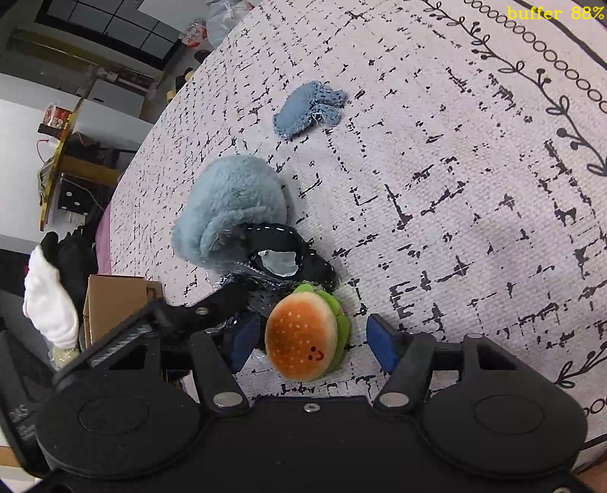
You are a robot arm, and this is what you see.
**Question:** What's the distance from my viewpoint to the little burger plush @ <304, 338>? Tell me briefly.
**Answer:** 15.5 centimetres or so.

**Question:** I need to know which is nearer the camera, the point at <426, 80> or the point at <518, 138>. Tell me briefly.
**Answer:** The point at <518, 138> is closer.

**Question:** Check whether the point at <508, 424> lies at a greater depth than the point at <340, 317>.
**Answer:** Nope.

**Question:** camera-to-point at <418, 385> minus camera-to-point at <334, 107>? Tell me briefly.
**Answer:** I'd say -14.8 centimetres.

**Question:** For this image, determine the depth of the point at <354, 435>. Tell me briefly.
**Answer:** It's roughly 4.6 centimetres from the lens.

